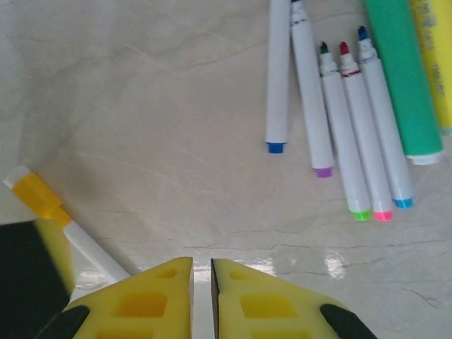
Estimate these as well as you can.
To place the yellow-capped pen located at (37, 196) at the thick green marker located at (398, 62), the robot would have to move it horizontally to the right in the image.
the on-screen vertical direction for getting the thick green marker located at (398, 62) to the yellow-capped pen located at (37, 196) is down
